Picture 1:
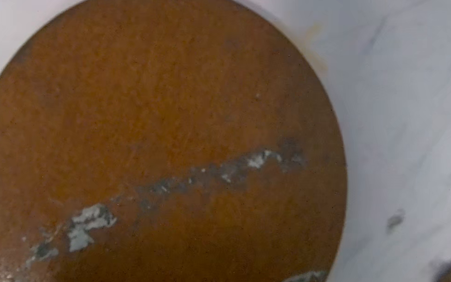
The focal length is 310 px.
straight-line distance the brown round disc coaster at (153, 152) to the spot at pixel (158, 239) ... 2.4 centimetres
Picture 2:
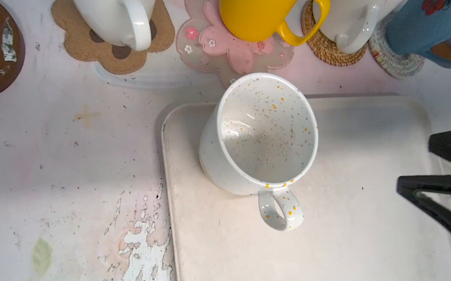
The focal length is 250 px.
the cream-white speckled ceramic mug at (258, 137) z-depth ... 30.0 centimetres
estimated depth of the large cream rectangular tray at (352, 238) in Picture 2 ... 31.1 centimetres
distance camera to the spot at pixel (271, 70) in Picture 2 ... 33.9 centimetres
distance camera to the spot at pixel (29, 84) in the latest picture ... 25.1 centimetres
